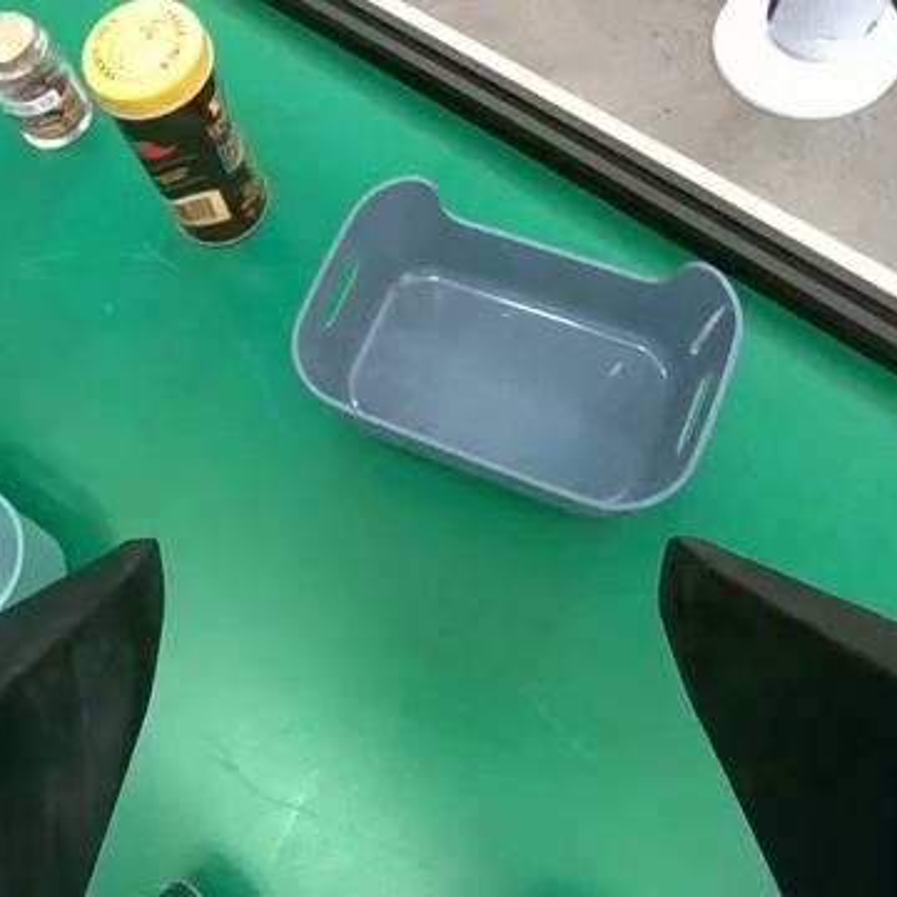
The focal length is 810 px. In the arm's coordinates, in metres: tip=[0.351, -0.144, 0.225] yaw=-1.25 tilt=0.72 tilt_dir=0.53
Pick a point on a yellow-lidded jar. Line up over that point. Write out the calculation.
Yellow-lidded jar: at (150, 48)
Going straight down, the gripper lands at: (487, 682)
Offset right in the image: about -0.110 m
Offset up in the image: about 0.226 m
Image right, in the arm's axes = (cos(yaw), sin(yaw)) = (cos(-1.25), sin(-1.25)) = (0.315, -0.949)
Image up, in the arm's axes = (-sin(yaw), cos(yaw)) = (0.949, 0.315)
Move = offset right * image right + offset up * image up = -0.110 * (0.315, -0.949) + 0.226 * (0.949, 0.315) = (0.180, 0.176) m
Target = tip + move = (0.351, -0.144) + (0.180, 0.176) = (0.531, 0.032) m
Distance to move = sqrt(0.180^2 + 0.176^2) = 0.252 m
Lined up to begin with (within 0.02 m)? 0.252 >= 0.02, so no
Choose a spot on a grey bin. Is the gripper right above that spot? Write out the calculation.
Grey bin: at (526, 362)
Going straight down, the gripper lands at: (487, 682)
Offset right in the image: about 0.025 m
Offset up in the image: about 0.136 m
Image right, in the arm's axes = (cos(yaw), sin(yaw)) = (cos(-1.25), sin(-1.25)) = (0.315, -0.949)
Image up, in the arm's axes = (-sin(yaw), cos(yaw)) = (0.949, 0.315)
Move = offset right * image right + offset up * image up = 0.025 * (0.315, -0.949) + 0.136 * (0.949, 0.315) = (0.137, 0.019) m
Target = tip + move = (0.351, -0.144) + (0.137, 0.019) = (0.488, -0.125) m
Distance to move = sqrt(0.137^2 + 0.019^2) = 0.138 m
Lined up (within 0.02 m)? 0.138 >= 0.02, so no
